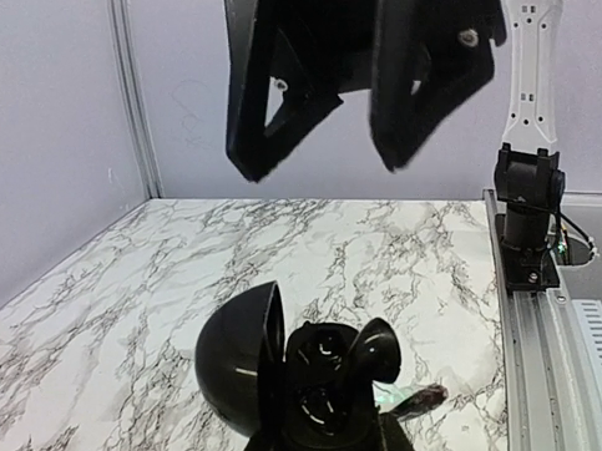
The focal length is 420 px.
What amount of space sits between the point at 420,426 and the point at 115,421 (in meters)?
0.280

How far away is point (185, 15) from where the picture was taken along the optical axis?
2.504 feet

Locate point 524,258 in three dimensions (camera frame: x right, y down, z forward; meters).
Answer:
(0.284, 0.044, 0.486)

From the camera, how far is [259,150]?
0.128m

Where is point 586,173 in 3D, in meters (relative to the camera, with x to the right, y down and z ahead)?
(0.511, -0.090, 0.631)

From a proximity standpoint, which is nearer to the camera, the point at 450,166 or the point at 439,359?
the point at 439,359

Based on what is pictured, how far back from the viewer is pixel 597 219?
0.559 m

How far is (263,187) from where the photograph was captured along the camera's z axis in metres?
0.874

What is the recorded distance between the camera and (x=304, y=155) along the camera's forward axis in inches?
31.81

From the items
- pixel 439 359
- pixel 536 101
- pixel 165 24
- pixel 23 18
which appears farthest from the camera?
pixel 165 24

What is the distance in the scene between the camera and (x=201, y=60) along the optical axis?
79.6cm

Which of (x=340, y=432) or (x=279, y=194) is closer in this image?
(x=340, y=432)

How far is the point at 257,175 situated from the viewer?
0.128 meters

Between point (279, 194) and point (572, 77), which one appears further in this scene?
point (279, 194)

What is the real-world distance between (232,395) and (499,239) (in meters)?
0.556

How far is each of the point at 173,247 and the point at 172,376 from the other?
30.5 centimetres

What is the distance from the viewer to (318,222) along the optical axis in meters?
0.686

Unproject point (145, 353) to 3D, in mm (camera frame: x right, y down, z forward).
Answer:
(-177, 145, 442)

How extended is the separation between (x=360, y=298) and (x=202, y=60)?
0.588 m

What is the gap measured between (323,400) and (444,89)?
96 mm

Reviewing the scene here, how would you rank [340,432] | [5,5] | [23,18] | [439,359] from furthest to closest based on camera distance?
1. [23,18]
2. [5,5]
3. [439,359]
4. [340,432]

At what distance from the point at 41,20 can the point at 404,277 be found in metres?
0.764

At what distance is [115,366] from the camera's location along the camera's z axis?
42.4cm
